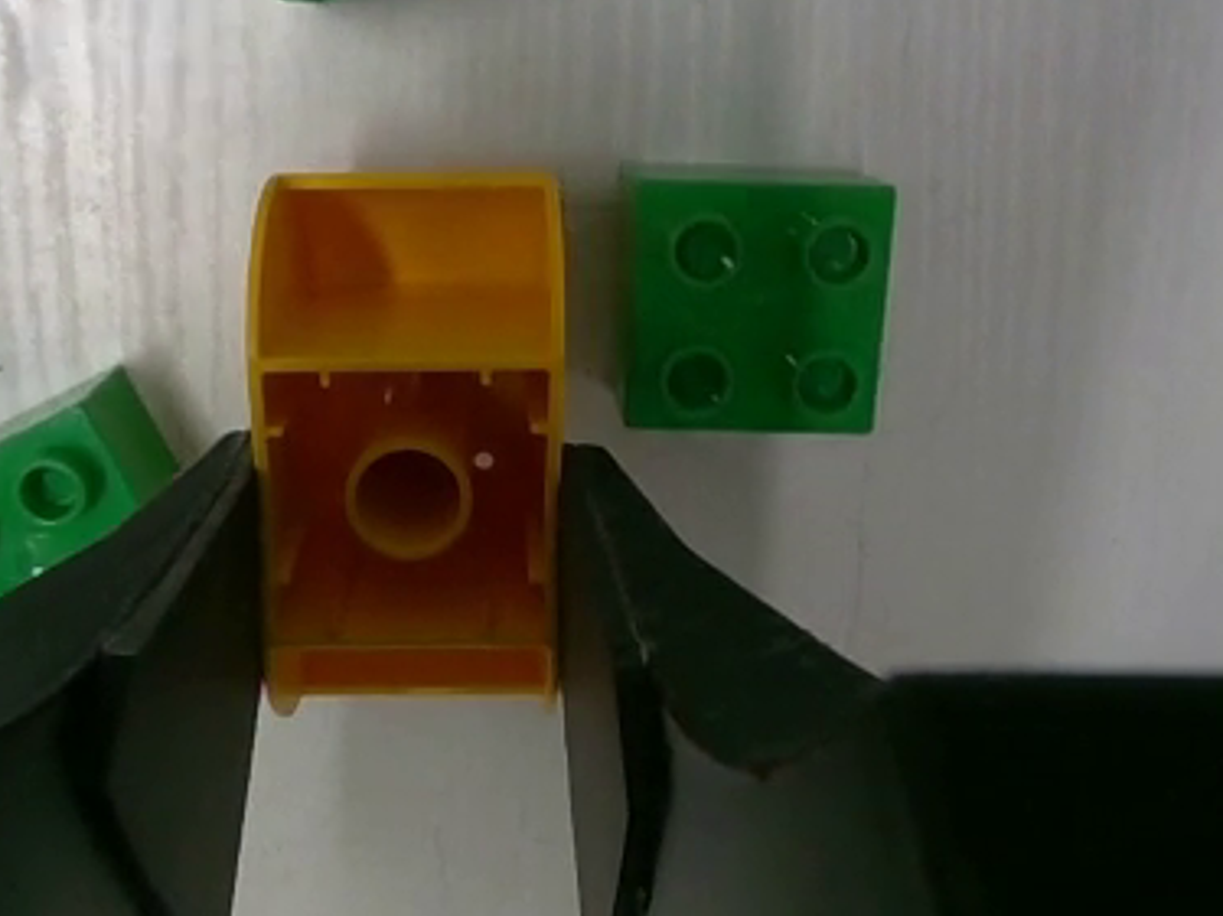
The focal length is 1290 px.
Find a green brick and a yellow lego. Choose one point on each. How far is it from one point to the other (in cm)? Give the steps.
Green brick: at (758, 268), depth ≈ 15.4 cm
Yellow lego: at (402, 291), depth ≈ 13.8 cm
Gap in the image plane ≈ 4.2 cm
Depth gap = 15.4 − 13.8 = 1.6 cm
Distance = √(gap in the image plane² + depth gap²) = √(4.2² + 1.6²) = 4.5 cm
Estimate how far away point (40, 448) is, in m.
0.161
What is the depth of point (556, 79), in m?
0.168
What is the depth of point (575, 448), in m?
0.140
